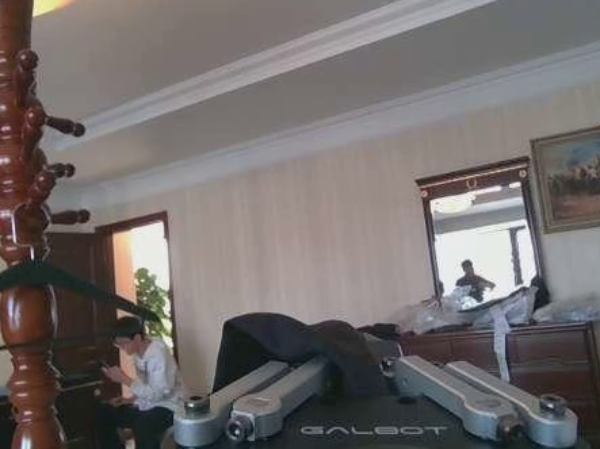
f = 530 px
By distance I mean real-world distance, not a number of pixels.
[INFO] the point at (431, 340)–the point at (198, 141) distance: 2385 mm
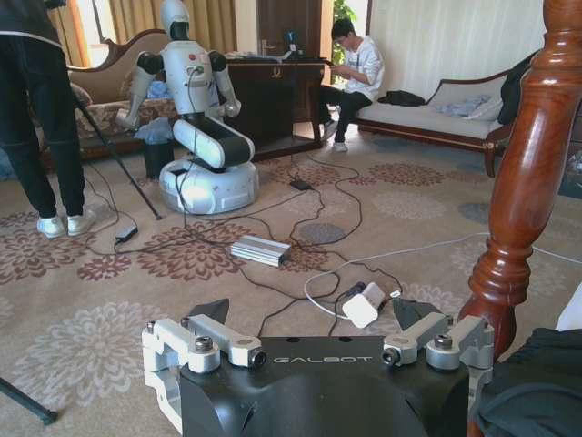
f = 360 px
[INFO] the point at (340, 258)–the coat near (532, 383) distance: 1405 mm
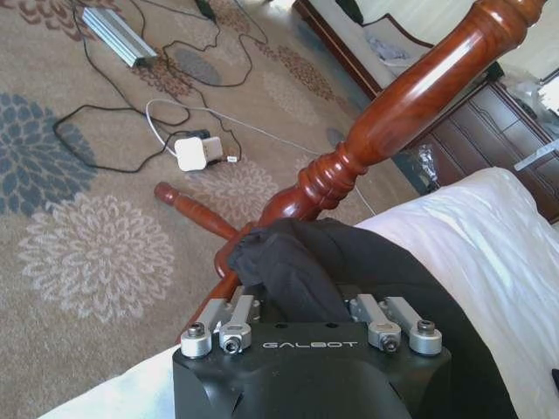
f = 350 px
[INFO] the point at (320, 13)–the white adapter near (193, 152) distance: 2565 mm
